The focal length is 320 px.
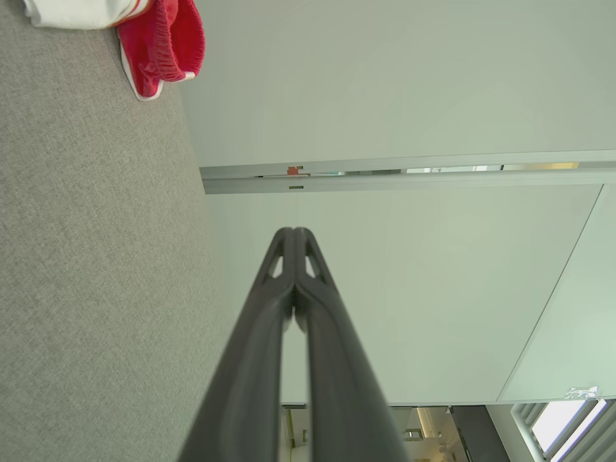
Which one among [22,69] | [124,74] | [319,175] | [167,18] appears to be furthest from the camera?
[319,175]

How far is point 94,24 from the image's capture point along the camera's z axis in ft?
0.567

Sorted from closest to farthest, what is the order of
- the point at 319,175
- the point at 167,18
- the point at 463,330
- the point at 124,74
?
1. the point at 167,18
2. the point at 124,74
3. the point at 319,175
4. the point at 463,330

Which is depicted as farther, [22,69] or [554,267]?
[554,267]

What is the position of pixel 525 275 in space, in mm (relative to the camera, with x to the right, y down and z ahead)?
(633, 130, 950)

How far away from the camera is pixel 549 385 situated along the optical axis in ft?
4.266

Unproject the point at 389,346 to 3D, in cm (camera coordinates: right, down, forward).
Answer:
(28.4, 40.0, 111.7)

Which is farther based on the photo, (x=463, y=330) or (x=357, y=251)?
(x=463, y=330)

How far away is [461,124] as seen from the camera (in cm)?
69.3

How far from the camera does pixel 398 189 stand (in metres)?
0.781

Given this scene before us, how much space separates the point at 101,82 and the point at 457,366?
1.342 metres

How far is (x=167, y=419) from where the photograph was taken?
0.961 ft

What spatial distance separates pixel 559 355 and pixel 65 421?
1511 mm

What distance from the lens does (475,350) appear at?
1.138 m

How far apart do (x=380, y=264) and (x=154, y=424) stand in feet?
2.409

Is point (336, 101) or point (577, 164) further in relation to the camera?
point (577, 164)

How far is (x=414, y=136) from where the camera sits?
2.316 ft

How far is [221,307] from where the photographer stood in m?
0.487

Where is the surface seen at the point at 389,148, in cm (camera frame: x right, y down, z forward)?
(18.6, -18.8, 72.0)

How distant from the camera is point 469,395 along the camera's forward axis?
4.248 ft

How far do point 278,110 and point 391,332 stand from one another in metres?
0.805

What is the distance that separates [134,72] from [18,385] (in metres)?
0.226

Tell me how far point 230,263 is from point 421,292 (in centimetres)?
58.0
